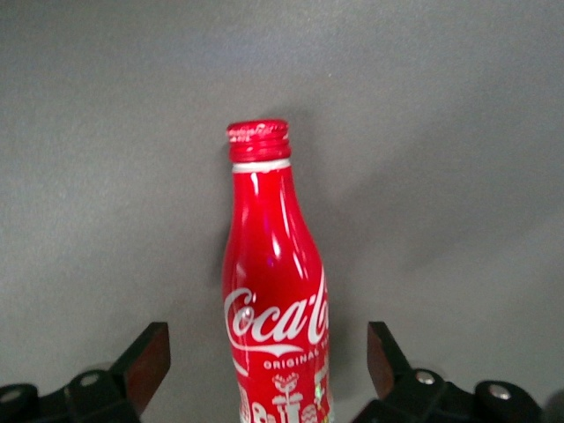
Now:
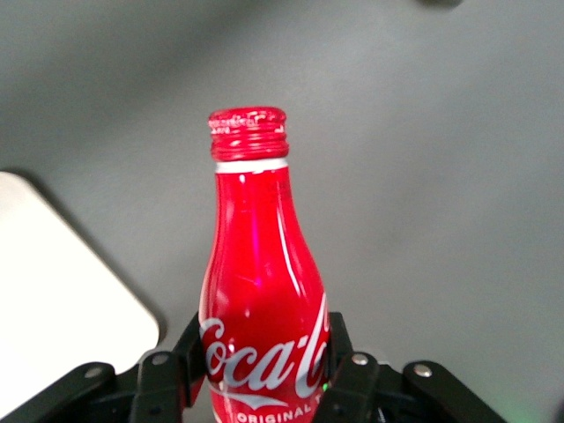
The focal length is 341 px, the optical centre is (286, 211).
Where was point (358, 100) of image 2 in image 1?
[497, 16]
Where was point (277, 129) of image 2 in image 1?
moved
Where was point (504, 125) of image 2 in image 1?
out of view
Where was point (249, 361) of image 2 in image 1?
moved
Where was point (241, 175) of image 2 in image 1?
moved
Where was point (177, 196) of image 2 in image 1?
[84, 219]
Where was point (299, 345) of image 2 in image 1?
moved
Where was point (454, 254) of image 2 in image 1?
out of view
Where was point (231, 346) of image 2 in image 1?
moved
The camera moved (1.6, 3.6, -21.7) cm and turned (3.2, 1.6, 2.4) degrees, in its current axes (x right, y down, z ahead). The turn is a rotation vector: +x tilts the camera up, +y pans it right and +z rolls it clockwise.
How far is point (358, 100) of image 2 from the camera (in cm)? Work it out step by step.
Match in image 1: (497, 16)
Lens distortion: small
Corrected for the turn = (497, 16) rotated by (-3.2, -1.6, -2.4) degrees = (471, 35)
Disparity in x = 471 - 358 = 113 px
Pixels from centre = 471 - 286 = 185 px
Depth = (focal length * move right - pixels from centre * move ahead) / disparity = (341 * 1.6 - 185 * (-21.7)) / 113 = (545.6 - (-4014.5)) / 113 = 4560.1 / 113 = 40.4 cm
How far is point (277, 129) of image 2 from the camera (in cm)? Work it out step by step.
Match in image 1: it moved, so can't triangulate
Estimated depth ~ 11.4 cm
